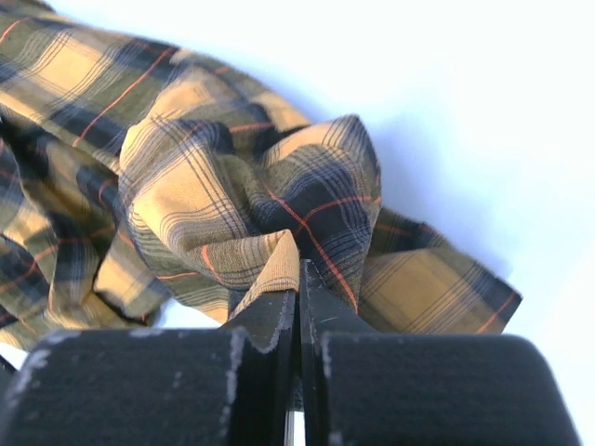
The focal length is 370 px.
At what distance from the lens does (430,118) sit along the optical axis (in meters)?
0.327

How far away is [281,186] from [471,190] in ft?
0.624

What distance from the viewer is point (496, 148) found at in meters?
0.309

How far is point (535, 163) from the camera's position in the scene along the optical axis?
0.300m

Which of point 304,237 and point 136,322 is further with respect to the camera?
point 136,322

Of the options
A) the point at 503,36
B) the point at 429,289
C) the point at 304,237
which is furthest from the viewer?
the point at 503,36

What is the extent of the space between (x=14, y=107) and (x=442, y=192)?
1.229 ft

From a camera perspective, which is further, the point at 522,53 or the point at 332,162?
the point at 522,53

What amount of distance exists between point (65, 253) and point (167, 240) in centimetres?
19.7

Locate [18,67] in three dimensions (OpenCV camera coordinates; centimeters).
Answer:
(-24.9, -13.5, 32.2)

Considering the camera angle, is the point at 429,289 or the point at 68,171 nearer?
the point at 429,289

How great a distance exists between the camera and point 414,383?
0.031 meters

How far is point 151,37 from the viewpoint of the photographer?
0.416 meters

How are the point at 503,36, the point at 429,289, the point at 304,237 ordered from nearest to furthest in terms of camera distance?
the point at 304,237, the point at 429,289, the point at 503,36

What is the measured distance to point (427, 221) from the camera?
317mm

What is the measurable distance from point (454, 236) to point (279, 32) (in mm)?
268

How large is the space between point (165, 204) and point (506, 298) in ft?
0.789

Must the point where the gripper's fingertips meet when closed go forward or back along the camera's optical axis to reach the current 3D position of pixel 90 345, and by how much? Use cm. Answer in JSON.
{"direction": "back", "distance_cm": 11.6}

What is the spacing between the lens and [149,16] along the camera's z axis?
0.421 metres

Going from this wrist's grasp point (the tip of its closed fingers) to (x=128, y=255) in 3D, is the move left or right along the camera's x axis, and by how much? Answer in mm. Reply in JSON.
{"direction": "left", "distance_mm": 149}

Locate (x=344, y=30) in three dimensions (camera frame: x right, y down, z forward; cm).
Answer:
(4.6, -18.8, 35.8)

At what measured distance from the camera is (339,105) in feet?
1.151

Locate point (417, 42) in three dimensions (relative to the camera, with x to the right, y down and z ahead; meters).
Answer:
(0.113, -0.167, 0.339)

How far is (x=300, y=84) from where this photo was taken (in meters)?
0.364

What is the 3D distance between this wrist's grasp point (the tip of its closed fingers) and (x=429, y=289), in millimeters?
147

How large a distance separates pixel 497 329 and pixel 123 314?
32.7 centimetres

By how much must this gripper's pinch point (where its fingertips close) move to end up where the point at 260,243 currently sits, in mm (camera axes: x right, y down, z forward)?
(-14, -7, 1)
